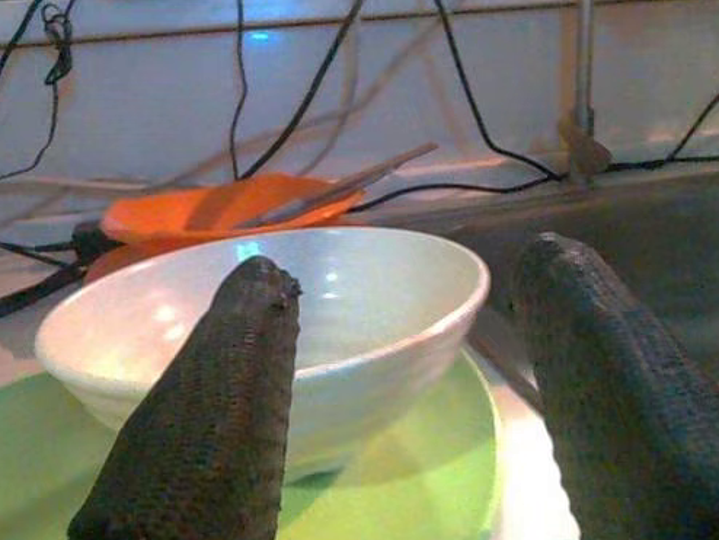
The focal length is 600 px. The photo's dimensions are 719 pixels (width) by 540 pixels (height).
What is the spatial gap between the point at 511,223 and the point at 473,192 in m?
0.08

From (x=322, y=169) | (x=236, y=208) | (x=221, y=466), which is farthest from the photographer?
(x=322, y=169)

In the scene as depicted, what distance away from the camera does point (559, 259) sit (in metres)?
0.09

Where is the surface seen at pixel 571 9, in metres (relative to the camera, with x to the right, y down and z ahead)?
(0.224, -0.275, 0.609)

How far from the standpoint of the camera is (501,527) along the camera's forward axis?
20.7cm

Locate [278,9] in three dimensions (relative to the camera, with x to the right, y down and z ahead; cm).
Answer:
(-7.5, -24.2, 54.1)

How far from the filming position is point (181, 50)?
542 millimetres

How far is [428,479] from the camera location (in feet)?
0.71

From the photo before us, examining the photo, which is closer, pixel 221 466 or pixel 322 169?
pixel 221 466

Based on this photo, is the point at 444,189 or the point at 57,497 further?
the point at 444,189

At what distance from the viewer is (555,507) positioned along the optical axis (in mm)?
214

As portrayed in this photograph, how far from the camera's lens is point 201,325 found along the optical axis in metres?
0.08

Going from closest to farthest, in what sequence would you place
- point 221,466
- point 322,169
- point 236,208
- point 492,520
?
point 221,466, point 492,520, point 236,208, point 322,169

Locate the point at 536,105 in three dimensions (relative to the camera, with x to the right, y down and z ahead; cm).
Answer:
(19.4, -18.0, 64.0)

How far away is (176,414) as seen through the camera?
0.217 ft

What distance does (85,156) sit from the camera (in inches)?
21.80

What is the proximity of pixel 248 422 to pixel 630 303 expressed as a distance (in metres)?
0.05

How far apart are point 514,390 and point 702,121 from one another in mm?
592

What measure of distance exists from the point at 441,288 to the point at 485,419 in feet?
0.17

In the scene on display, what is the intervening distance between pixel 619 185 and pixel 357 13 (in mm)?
335

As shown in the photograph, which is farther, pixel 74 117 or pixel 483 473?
pixel 74 117

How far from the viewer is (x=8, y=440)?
0.25 m

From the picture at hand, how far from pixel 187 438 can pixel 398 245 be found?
21.5cm
